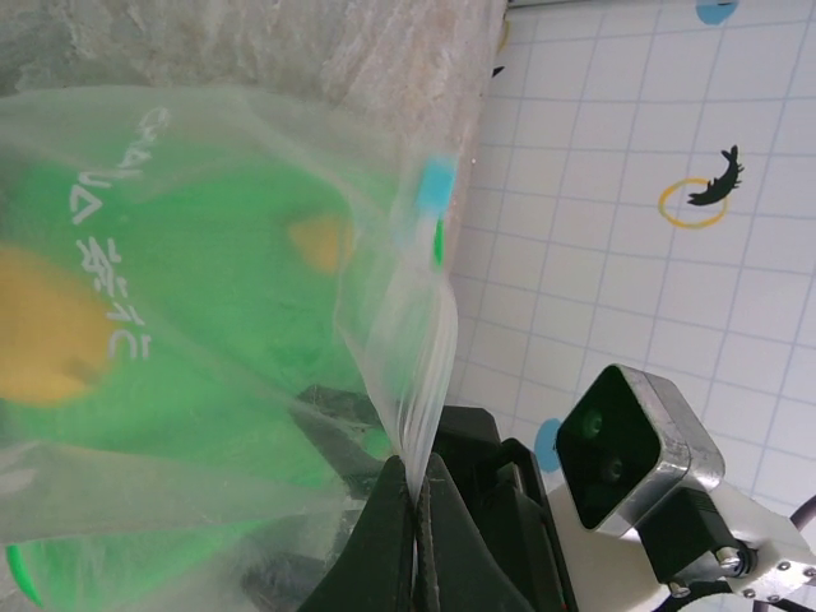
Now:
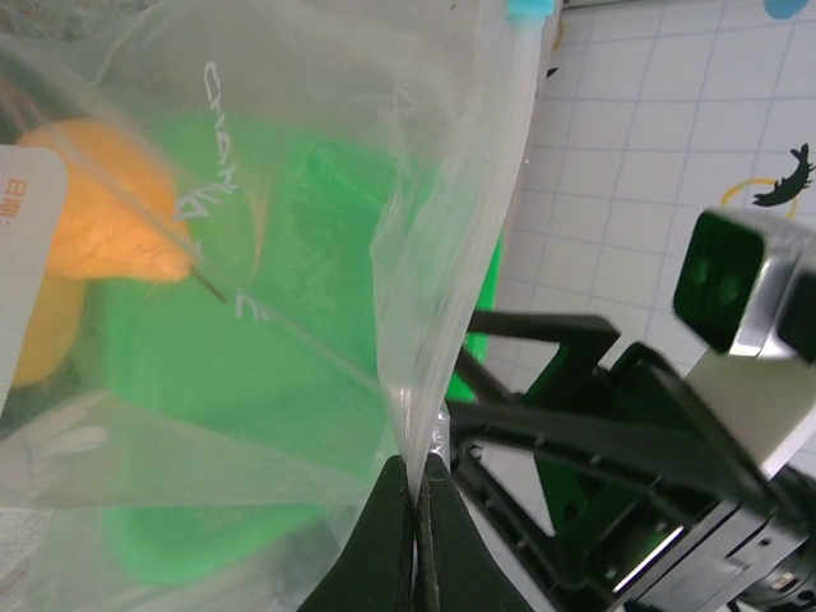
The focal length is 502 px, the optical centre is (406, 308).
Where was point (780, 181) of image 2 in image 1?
[713, 181]
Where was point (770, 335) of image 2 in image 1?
moved
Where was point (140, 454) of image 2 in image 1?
[61, 481]
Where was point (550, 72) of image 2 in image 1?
[496, 70]
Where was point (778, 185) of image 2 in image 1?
[710, 185]
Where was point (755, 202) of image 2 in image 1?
[690, 201]
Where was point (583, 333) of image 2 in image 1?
moved
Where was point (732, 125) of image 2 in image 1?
[669, 126]
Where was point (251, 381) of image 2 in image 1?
[180, 400]
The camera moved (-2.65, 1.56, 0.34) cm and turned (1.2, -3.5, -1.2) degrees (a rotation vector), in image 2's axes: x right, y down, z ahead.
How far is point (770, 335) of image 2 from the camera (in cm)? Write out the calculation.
In image 1: it moved, so can't triangulate
Depth ≈ 15.0 cm
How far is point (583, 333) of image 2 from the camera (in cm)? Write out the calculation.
In image 1: it moved, so can't triangulate
Depth ≈ 20.2 cm
